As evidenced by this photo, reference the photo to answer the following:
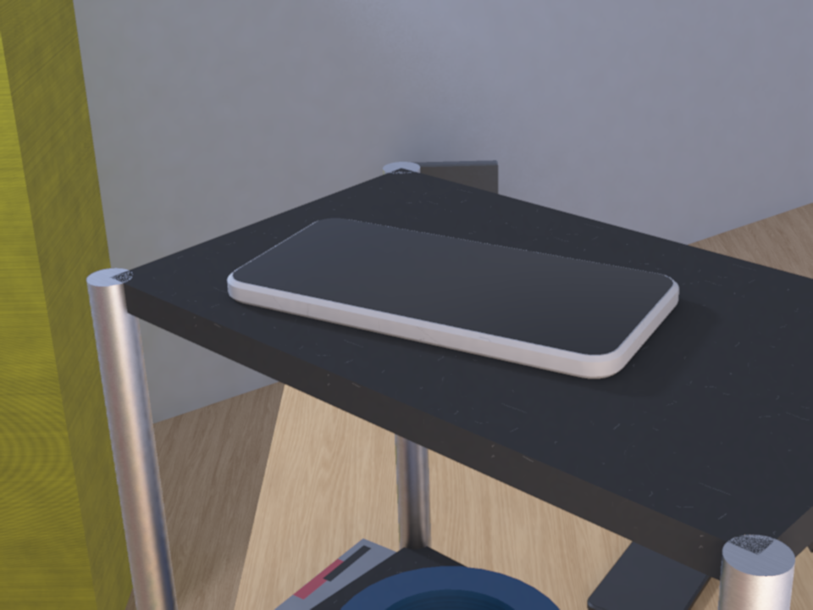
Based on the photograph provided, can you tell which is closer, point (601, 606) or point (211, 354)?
point (601, 606)

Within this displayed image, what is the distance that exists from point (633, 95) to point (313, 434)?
8.755 feet

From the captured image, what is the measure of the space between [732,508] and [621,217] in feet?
11.653

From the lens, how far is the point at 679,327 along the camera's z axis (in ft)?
1.427

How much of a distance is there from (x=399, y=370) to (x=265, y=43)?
263.5 centimetres

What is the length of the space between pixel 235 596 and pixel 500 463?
7.264 ft

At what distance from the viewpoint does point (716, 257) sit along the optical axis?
1.602 ft

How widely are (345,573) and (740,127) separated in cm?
329.5

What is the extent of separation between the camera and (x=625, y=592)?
98.2 centimetres

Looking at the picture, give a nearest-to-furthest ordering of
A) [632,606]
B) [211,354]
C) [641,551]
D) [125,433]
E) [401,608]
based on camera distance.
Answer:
1. [125,433]
2. [401,608]
3. [632,606]
4. [641,551]
5. [211,354]

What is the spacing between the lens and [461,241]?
0.490 metres

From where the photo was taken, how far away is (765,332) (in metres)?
0.429

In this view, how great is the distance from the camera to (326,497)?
3.710ft

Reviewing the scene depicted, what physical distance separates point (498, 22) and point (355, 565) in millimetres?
2515

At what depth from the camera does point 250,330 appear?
1.456 ft

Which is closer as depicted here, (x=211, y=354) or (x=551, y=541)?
(x=551, y=541)

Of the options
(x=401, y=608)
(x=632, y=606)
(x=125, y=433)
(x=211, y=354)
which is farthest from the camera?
(x=211, y=354)

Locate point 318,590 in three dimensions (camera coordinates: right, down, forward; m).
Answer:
(-0.068, 0.219, 0.977)

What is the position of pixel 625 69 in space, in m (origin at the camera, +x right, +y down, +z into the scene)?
(0.625, -0.673, 3.636)

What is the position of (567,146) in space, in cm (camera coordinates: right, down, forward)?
(45.7, -45.0, 360.7)

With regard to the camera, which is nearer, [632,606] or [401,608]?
[401,608]

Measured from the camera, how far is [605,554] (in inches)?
40.98

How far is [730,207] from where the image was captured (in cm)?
410.6
